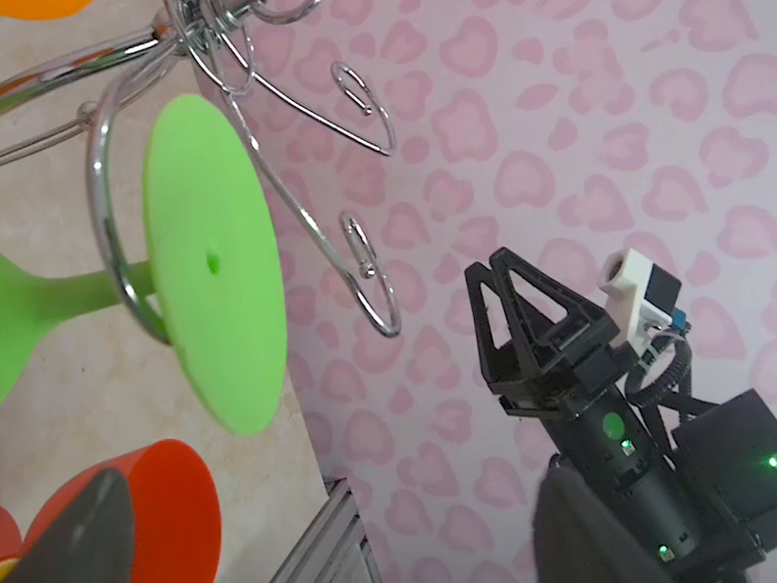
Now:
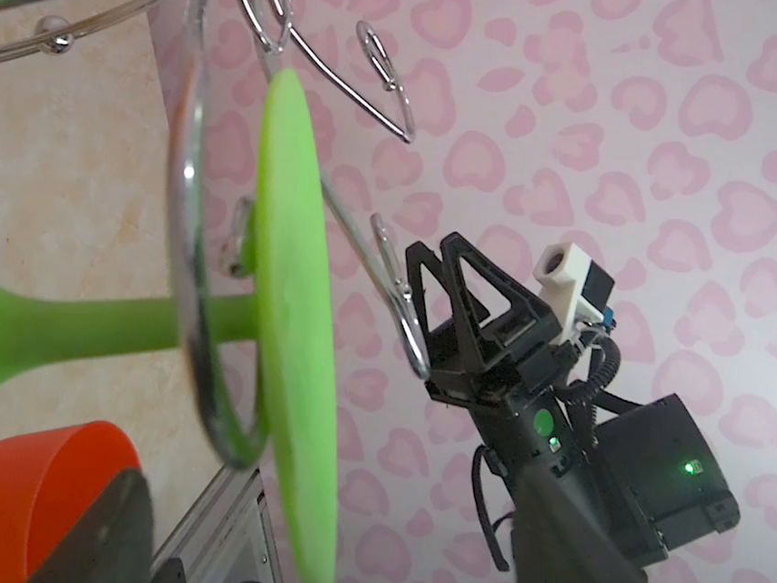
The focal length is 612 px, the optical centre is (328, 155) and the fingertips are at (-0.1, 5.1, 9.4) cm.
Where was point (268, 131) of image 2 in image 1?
[153, 131]
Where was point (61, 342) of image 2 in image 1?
[69, 306]
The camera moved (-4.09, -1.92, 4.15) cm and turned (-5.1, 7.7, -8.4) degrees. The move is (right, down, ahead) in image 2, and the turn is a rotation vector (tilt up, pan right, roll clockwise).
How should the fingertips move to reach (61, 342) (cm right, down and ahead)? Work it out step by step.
Same point in image 1: (69, 306)
Lens distortion: small
Without the rotation = (69, 306) rotated by (5.1, -7.7, 8.4) degrees = (-46, 211)
Shift in y = 211 - 342 = -131 px
Pixels from centre = 211 - 155 = 56 px
Depth = (focal length · move down - pixels from centre · move ahead) / shift = (612 · (-1.92) - 56 · 4.15) / (-131) = (-1175.04 - 232.4) / (-131) = -1407.44 / (-131) = 10.7 cm
Right of the camera ≈ -4.7 cm
Down from the camera ≈ 3.1 cm
Offset = (right, down, depth) - fingertips = (-4.7, 3.1, 10.7) - (-0.1, 5.1, 9.4) = (-4.6, -2.0, 1.3) cm
Is that point where the fingertips would close? no
